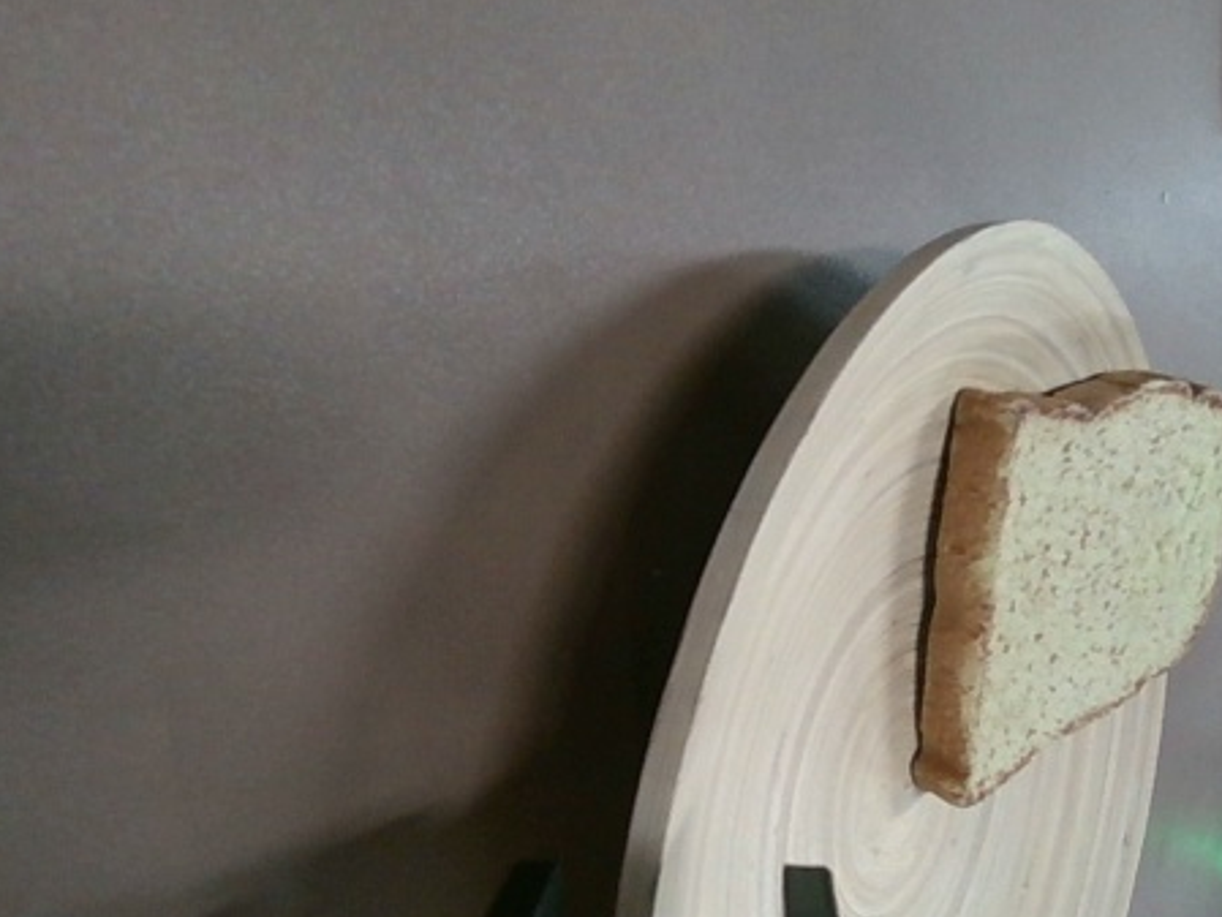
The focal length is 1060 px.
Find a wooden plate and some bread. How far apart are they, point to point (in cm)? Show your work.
Wooden plate: pixel (994, 902), depth: about 33.5 cm
Bread: pixel (1087, 499), depth: about 29.1 cm
Difference in the image plane: about 12.6 cm
Depth difference = 33.5 - 29.1 = 4.4 cm
Total distance = sqrt(difference in the image plane^2 + depth difference^2) = sqrt(12.6^2 + 4.4^2) = 13.3 cm
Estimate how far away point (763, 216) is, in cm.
24.2
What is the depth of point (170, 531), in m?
0.14
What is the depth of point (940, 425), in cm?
25.8
